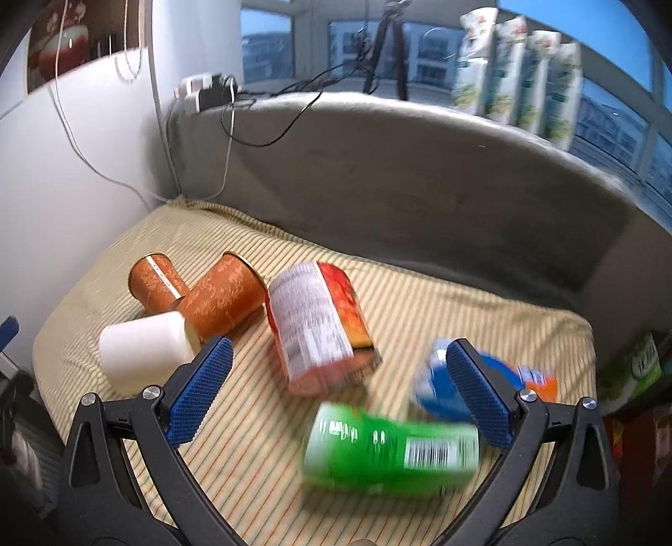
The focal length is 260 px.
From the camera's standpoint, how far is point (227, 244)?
1.226ft

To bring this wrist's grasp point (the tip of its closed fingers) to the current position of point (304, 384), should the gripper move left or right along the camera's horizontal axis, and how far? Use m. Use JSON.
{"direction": "left", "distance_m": 0.026}

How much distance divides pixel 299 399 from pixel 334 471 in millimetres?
96

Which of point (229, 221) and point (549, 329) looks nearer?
point (549, 329)

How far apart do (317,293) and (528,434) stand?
173 millimetres

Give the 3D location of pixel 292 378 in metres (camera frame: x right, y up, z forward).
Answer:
(-0.032, -0.081, 0.172)

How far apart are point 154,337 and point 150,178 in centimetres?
48.1

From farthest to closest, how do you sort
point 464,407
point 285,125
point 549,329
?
point 285,125
point 549,329
point 464,407

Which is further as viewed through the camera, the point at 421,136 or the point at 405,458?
the point at 421,136

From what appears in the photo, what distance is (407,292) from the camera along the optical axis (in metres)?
0.304

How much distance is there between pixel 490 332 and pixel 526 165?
0.202 metres

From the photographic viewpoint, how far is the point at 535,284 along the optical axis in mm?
307

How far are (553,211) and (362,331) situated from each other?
0.945ft

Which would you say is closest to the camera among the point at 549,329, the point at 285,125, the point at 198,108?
the point at 549,329

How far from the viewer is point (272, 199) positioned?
1.335 ft

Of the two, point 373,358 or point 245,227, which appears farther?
point 245,227

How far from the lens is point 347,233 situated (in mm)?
392

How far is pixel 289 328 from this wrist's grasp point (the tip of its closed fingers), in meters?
0.071

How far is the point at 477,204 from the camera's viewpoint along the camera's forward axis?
28.8 cm

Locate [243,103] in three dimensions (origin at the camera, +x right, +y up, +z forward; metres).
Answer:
(-0.151, 0.261, 0.337)

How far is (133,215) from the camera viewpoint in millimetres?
452

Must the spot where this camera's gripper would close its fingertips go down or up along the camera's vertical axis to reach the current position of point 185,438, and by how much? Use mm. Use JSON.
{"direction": "down", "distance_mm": 18}

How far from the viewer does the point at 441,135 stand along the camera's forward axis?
25.8 centimetres

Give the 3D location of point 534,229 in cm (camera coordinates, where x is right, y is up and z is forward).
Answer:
(26.0, 4.8, 26.8)

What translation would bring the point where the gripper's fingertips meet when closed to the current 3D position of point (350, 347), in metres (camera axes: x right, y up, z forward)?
(0.008, -0.021, 0.046)

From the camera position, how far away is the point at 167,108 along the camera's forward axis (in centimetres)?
42.1

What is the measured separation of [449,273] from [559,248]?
0.174m
